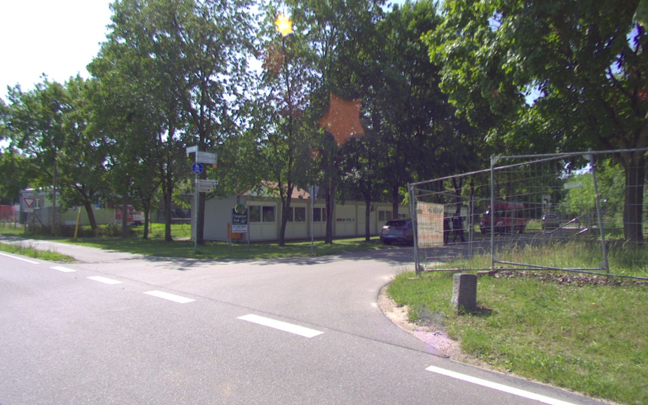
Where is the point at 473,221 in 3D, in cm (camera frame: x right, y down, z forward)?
(413, 50, 1158)

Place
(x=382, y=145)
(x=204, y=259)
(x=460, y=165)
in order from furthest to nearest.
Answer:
(x=460, y=165), (x=382, y=145), (x=204, y=259)

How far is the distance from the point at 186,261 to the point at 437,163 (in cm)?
1750

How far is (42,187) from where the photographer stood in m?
40.0

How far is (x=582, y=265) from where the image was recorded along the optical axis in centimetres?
706

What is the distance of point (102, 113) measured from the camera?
84.3 feet

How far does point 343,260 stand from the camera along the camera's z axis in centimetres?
1434

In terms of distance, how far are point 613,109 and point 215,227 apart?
77.9ft

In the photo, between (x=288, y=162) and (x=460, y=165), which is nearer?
(x=288, y=162)

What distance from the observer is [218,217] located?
28735 millimetres

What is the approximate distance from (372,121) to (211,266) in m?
15.8

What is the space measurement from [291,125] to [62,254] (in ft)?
36.1

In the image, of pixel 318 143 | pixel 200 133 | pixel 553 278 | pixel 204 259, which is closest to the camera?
pixel 553 278

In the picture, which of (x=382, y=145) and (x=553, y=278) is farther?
(x=382, y=145)

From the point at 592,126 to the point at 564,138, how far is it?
141 centimetres

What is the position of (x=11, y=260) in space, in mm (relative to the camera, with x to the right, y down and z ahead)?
(-10634, 1918, 14798)

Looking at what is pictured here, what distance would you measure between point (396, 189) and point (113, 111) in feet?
57.1

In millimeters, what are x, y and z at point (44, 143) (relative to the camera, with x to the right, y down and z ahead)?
(-21219, -4343, 32906)

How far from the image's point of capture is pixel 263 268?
11679 mm

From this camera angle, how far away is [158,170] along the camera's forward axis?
27198mm

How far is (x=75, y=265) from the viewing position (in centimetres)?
1321

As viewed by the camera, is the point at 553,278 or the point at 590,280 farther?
the point at 553,278

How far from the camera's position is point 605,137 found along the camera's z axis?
37.1ft
